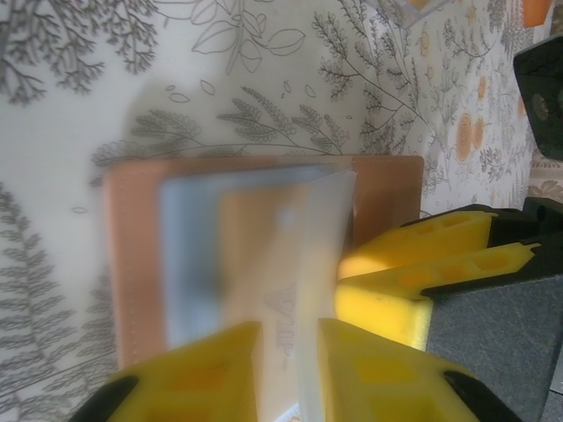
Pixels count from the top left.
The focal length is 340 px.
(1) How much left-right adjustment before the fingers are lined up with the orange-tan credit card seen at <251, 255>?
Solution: 0.012m left
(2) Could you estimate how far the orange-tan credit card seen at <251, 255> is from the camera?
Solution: 0.106m
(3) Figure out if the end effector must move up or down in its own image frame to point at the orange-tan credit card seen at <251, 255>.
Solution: up
